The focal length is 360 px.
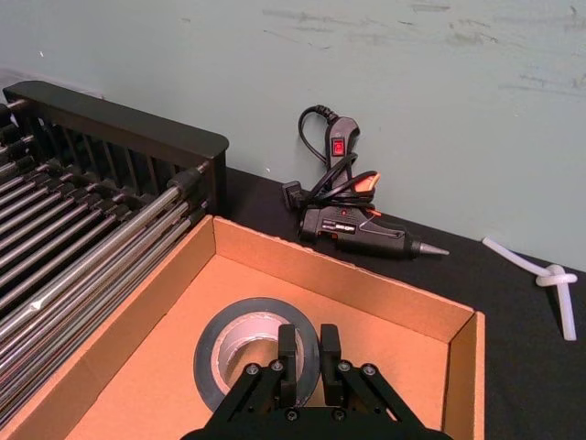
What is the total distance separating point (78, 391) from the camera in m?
0.188

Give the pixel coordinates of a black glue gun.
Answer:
(352,234)

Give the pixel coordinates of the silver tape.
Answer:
[241, 342]

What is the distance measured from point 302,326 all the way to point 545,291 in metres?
0.228

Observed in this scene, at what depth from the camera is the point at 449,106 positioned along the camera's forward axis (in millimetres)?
270

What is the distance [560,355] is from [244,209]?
275 millimetres

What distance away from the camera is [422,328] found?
9.87 inches

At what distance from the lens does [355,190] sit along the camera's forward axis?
29.5 centimetres

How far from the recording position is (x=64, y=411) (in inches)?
7.17

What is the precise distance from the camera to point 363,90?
0.288 metres

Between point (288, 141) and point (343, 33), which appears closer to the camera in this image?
point (343, 33)

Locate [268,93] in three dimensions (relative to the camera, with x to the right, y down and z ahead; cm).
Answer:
(-2.4, -11.8, 32.4)

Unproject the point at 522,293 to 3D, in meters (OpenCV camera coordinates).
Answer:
(0.184, 0.055, 0.290)

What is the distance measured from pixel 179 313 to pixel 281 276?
0.079 m

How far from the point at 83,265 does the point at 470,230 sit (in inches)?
12.04

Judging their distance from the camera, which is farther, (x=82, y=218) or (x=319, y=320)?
(x=82, y=218)

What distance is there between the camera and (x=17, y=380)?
16.4cm

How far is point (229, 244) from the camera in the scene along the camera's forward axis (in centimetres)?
28.1

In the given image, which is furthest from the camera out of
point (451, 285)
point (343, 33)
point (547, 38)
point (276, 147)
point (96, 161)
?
point (276, 147)
